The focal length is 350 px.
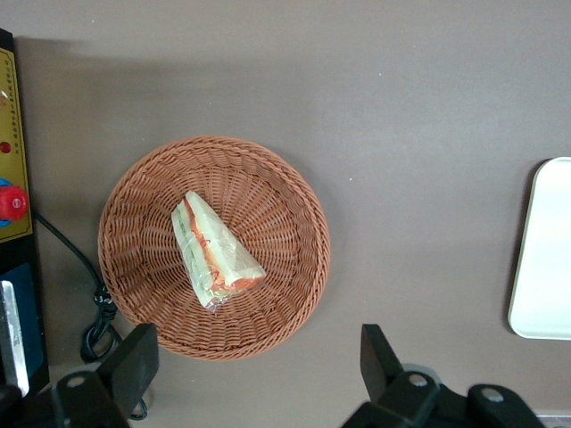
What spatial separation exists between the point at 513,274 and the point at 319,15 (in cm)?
45.1

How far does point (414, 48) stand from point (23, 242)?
0.574 m

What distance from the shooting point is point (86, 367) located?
50.6 centimetres

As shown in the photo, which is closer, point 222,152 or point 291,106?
point 222,152

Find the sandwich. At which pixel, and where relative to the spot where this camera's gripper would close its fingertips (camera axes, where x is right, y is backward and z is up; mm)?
(214,251), offset (-70, -223, 15)

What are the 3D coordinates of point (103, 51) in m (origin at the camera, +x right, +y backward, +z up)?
(-0.238, -0.444, 0.216)

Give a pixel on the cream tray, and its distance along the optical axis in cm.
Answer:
(543, 254), 49.3 cm

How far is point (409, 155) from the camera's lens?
0.471m

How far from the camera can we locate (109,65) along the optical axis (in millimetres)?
447

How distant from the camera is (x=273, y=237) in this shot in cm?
47.2

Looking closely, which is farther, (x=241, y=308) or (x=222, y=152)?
(x=241, y=308)

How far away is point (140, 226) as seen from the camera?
1.535ft

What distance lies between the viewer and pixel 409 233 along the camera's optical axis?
489mm

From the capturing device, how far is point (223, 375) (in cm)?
52.2

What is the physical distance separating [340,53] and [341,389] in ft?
1.587

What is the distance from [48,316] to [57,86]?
1.058 ft

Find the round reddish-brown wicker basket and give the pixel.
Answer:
[277, 192]

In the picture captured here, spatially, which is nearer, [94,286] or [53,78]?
[53,78]

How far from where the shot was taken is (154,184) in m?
0.448

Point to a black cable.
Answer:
(107, 310)

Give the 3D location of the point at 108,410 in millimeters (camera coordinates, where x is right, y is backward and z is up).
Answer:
(-45, -85, -48)

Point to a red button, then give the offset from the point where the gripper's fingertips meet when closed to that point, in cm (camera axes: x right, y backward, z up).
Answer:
[12, 203], offset (-31.9, -24.9, 7.0)
